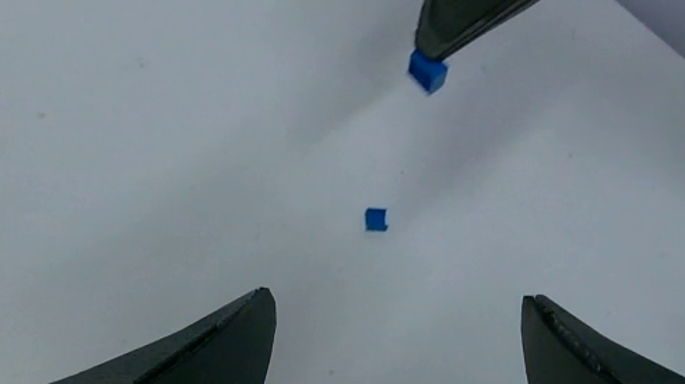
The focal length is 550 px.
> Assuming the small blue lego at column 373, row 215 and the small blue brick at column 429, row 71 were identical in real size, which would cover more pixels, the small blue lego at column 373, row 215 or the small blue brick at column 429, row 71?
the small blue brick
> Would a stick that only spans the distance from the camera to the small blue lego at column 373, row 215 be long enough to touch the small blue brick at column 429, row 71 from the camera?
yes
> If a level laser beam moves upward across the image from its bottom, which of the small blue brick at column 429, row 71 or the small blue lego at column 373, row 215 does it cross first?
the small blue lego
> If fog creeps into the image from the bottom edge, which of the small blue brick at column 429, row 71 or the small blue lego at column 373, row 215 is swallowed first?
the small blue lego
